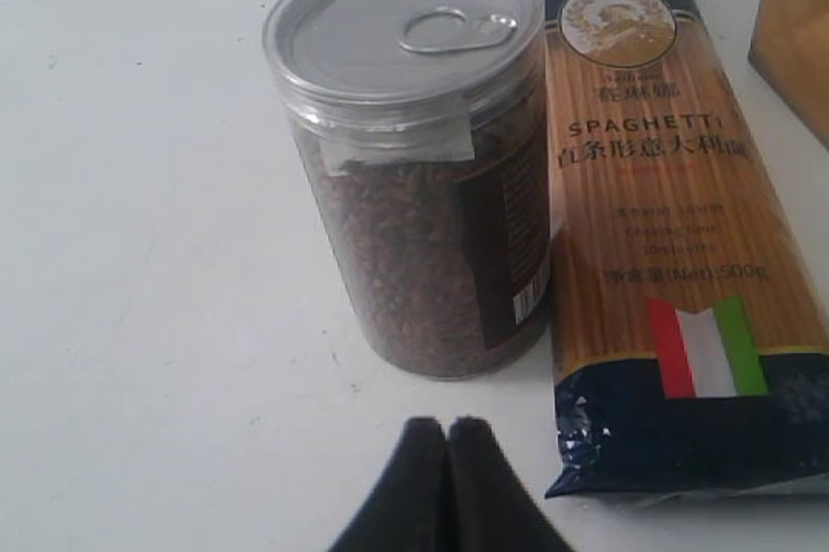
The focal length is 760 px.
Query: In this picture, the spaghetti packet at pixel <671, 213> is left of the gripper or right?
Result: right
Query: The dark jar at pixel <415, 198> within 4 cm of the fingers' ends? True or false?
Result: false
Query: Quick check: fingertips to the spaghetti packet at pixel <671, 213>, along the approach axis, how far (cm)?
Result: 15.4 cm
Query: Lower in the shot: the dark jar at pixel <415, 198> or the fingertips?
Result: the fingertips
